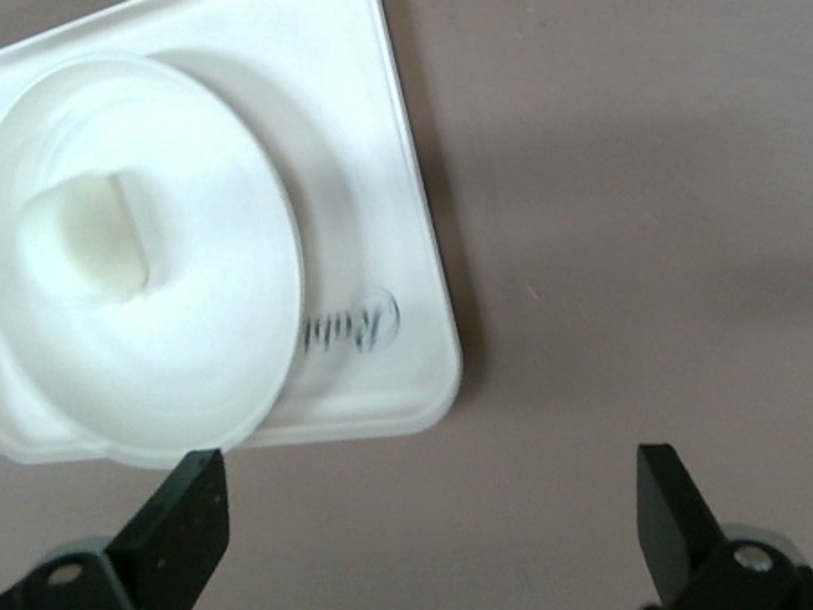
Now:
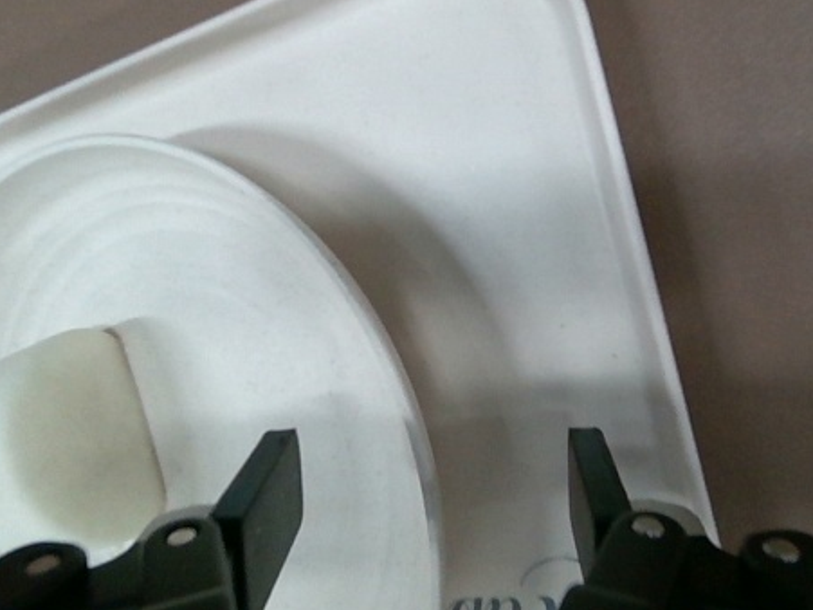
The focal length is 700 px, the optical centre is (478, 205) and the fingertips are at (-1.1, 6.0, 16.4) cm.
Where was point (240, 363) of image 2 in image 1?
[192, 193]
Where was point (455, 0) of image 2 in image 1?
out of view
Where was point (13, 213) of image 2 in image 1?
[44, 102]
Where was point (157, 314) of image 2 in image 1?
[140, 165]
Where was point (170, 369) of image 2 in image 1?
[150, 196]
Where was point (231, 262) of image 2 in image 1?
[186, 133]
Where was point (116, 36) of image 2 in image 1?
out of view
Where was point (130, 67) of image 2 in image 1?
[118, 11]
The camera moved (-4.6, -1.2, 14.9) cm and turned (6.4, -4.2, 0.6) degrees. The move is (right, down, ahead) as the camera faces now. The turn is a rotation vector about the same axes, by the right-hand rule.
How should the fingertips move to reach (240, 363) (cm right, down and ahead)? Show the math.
Same point in image 1: (192, 193)
Lens distortion: small
With the camera's turn undone = (192, 193) rotated by (-6.4, 4.2, -0.6) degrees = (249, 273)
Parallax in y = 273 − 363 = -90 px
Pixels from centre = 273 − 205 = 68 px
Depth = (focal length × move down − pixels from centre × move ahead) / parallax = (700 × (-1.2) − 68 × 14.9) / (-90) = (-840 − 1013.2) / (-90) = -1853.2 / (-90) = 20.6 cm
Right of the camera = (x − centre x) × depth / focal length = (240 − 478) × 20.6 / 700 = -7.0 cm
Down from the camera = (y − centre y) × depth / focal length = (363 − 205) × 20.6 / 700 = 4.6 cm
Offset = (right, down, depth) − fingertips = (-7.0, 4.6, 20.6) − (-1.1, 6.0, 16.4) = (-5.9, -1.4, 4.2) cm
Between the fingers? no
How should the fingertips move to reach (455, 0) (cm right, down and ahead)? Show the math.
Same point in image 1: out of view, so can't triangulate
Depth by eye ≈ 17.2 cm
Right of the camera = (x − centre x) × depth / focal length = (455 − 478) × 17.2 / 700 = -0.6 cm
Down from the camera = (y − centre y) × depth / focal length = (0 − 205) × 17.2 / 700 = -5.0 cm
Offset = (right, down, depth) − fingertips = (-0.6, -5.0, 17.2) − (-1.1, 6.0, 16.4) = (0.5, -11.0, 0.8) cm
Between the fingers? no
